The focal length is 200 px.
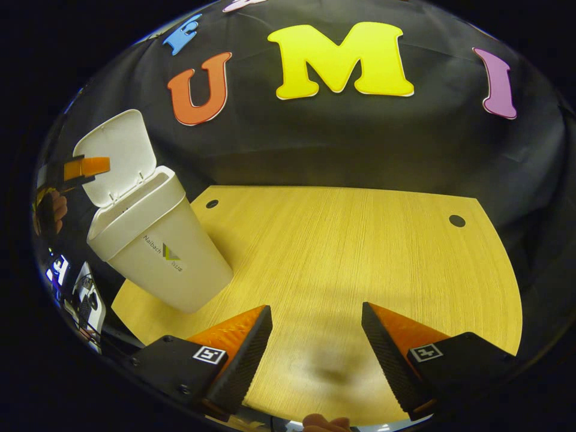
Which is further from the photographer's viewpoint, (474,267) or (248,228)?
(248,228)

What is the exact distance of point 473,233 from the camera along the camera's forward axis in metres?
0.344

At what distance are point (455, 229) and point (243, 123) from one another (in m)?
0.708

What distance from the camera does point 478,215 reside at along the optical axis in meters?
0.382

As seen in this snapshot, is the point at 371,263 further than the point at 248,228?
No

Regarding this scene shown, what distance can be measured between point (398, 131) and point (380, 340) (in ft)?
1.723

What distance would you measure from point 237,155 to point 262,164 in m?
0.099

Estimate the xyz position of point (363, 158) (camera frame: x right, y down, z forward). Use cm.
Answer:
(21.4, -19.3, 50.9)

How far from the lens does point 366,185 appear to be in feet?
1.886

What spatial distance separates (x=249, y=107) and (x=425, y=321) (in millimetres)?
725

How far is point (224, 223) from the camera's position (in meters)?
0.590

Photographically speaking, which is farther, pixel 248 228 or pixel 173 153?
pixel 173 153

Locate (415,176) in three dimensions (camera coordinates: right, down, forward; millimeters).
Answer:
(385, -143, 488)

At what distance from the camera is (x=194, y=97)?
1.645 ft

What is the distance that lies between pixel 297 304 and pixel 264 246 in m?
0.192

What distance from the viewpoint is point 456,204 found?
0.446 m

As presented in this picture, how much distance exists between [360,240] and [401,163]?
0.295m

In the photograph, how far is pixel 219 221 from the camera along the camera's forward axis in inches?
23.65

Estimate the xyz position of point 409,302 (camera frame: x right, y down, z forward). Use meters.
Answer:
(0.219, 0.185, 0.272)

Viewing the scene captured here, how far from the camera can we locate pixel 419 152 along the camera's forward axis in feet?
1.393

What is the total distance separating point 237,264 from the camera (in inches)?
17.48

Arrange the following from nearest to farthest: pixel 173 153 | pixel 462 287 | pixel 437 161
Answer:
1. pixel 462 287
2. pixel 437 161
3. pixel 173 153

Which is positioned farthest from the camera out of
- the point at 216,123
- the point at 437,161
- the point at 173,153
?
the point at 173,153
